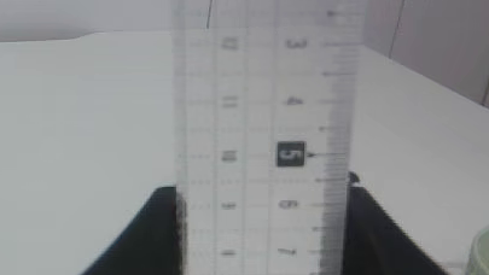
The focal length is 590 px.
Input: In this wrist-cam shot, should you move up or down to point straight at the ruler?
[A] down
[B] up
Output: B
